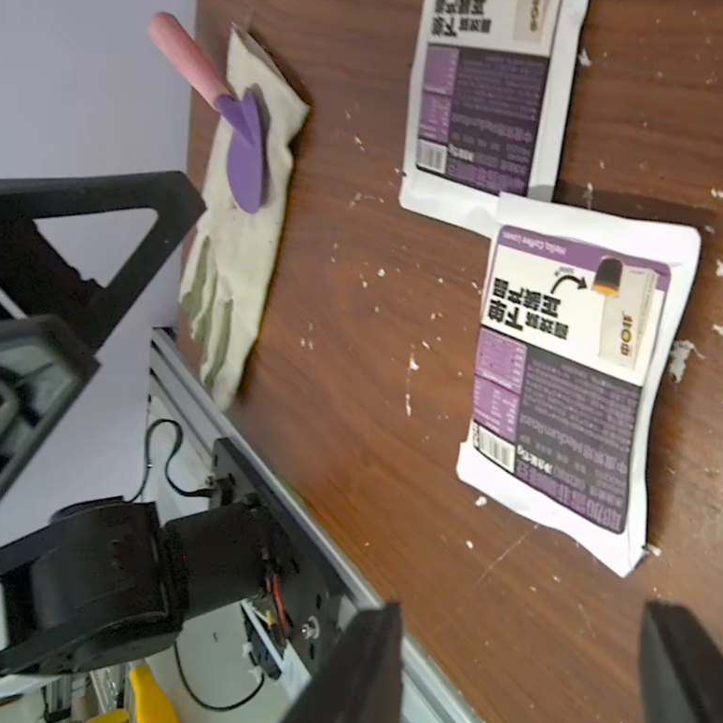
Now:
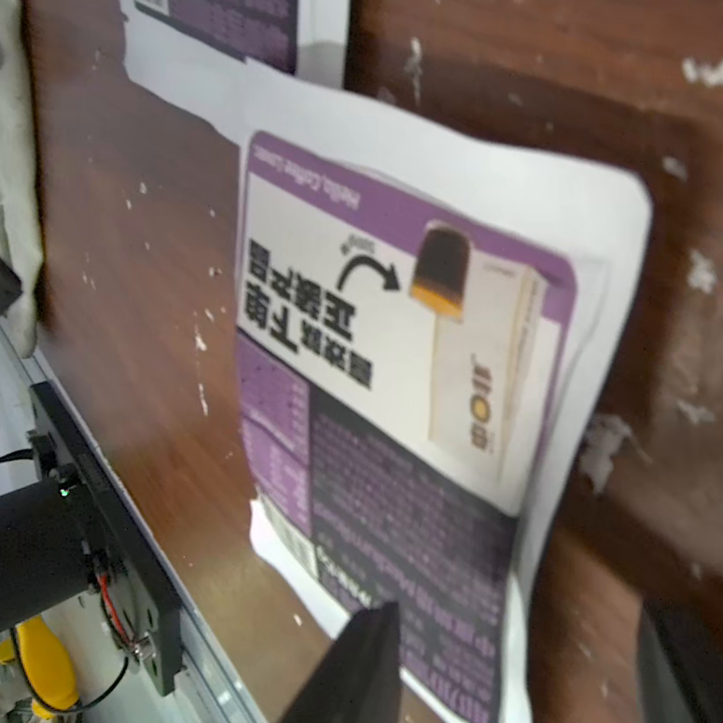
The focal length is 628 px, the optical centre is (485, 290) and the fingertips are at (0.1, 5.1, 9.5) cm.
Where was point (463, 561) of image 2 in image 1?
[612, 419]
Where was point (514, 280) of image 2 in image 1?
[643, 275]
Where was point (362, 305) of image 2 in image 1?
[564, 298]
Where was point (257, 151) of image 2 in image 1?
[504, 234]
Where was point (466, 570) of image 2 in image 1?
[614, 423]
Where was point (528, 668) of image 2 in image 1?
[646, 479]
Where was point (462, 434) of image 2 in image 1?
[616, 350]
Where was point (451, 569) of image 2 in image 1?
[605, 426]
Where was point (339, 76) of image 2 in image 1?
[549, 200]
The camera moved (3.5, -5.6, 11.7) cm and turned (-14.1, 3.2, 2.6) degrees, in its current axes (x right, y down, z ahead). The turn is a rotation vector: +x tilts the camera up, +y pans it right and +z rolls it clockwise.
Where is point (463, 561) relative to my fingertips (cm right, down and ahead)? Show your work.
Same point in image 1: (612, 419)
Lens distortion: small
Without the rotation = (612, 419) rotated by (14.1, -3.2, -2.6) degrees = (576, 257)
Disparity in y = 257 - 561 = -304 px
Pixels from centre = 257 - 290 = -33 px
Depth = (focal length × move down - pixels from centre × move ahead) / disparity = (628 × (-5.6) - (-33) × 11.7) / (-304) = (-3516.8 - (-386.1)) / (-304) = -3130.7 / (-304) = 10.3 cm
Right of the camera ≈ -0.4 cm
Down from the camera ≈ 4.2 cm
Offset = (right, down, depth) - fingertips = (-0.4, 4.2, 10.3) - (0.1, 5.1, 9.5) = (-0.5, -0.9, 0.8) cm
Between the fingers? maybe
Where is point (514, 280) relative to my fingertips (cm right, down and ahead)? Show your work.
Same point in image 1: (643, 275)
Lens distortion: small
Without the rotation = (643, 275) rotated by (14.1, -3.2, -2.6) degrees = (607, 111)
Disparity in y = 111 - 280 = -169 px
Pixels from centre = 111 - 290 = -179 px
Depth = (focal length × move down - pixels from centre × move ahead) / disparity = (628 × (-5.6) - (-179) × 11.7) / (-169) = (-3516.8 - (-2094.3)) / (-169) = -1422.5 / (-169) = 8.4 cm
Right of the camera = (x - centre x) × depth / focal length = (514 - 485) × 8.4 / 628 = 0.4 cm
Down from the camera = (y - centre y) × depth / focal length = (280 - 290) × 8.4 / 628 = -0.1 cm
Offset = (right, down, depth) - fingertips = (0.4, -0.1, 8.4) - (0.1, 5.1, 9.5) = (0.3, -5.2, -1.1) cm
Between the fingers? no
